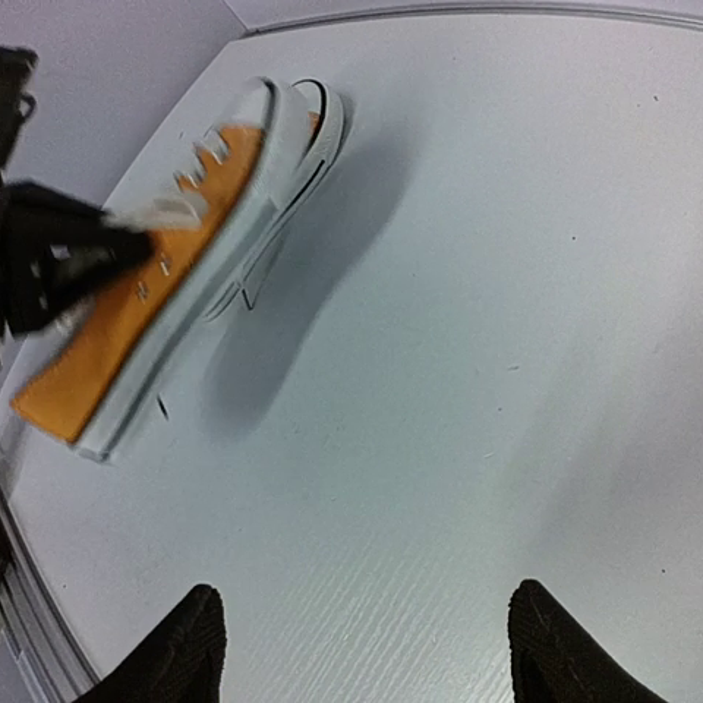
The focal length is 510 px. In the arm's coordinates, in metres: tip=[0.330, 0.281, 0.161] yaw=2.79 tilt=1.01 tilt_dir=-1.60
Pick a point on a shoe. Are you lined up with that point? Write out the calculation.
Shoe: at (213, 230)
Spot straight below the gripper: (519, 587)
Error right in the image ≈ -0.119 m
Error up in the image ≈ 0.180 m
Image right, in the arm's axes = (cos(yaw), sin(yaw)) = (cos(2.79), sin(2.79)) = (-0.939, 0.344)
Image up, in the arm's axes = (-sin(yaw), cos(yaw)) = (-0.344, -0.939)
Move = error right × image right + error up × image up = -0.119 × (-0.939, 0.344) + 0.180 × (-0.344, -0.939) = (0.050, -0.210) m
Goal = tip + move = (0.330, 0.281) + (0.050, -0.210) = (0.380, 0.071) m
Distance to move = √(0.050² + (-0.210)²) = 0.216 m
Lined up (within 0.02 m)? 0.216 ≥ 0.02, so no
